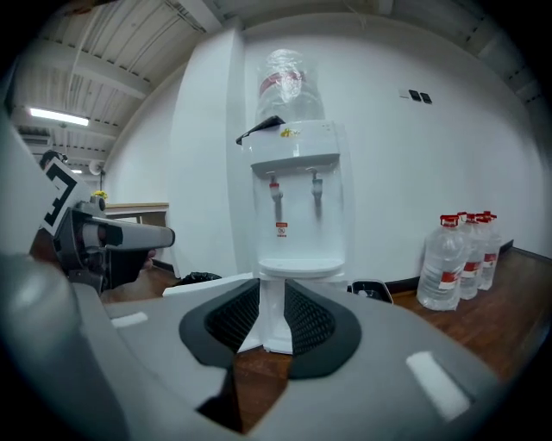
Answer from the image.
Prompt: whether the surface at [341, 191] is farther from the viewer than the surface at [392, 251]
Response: no

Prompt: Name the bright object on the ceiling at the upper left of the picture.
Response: It is a long ceiling light that is switched on.

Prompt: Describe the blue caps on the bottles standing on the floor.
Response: The caps on the bottles standing on the floor are red, not blue.

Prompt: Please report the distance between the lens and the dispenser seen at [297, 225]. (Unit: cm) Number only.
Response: 36.0

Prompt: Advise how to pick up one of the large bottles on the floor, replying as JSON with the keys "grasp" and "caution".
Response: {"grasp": "Hold it firmly around the neck just below the cap and support the base while lifting.", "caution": "It may be heavy if full, so lift slowly, keep it upright and avoid squeezing the thin plastic sides."}

